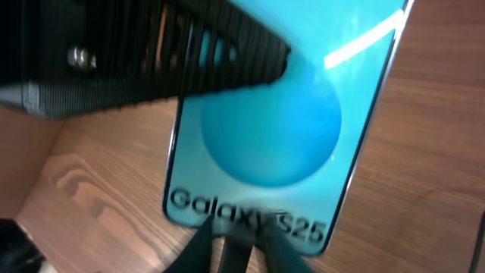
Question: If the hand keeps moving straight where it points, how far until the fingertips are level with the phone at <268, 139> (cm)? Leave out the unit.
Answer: 1.3

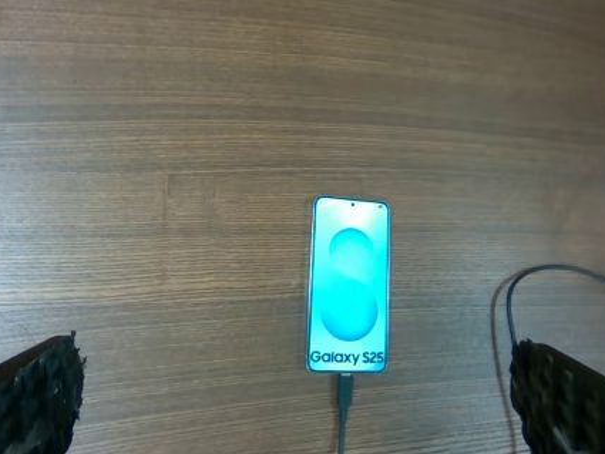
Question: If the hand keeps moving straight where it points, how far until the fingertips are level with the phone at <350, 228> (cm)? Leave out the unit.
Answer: 28.1

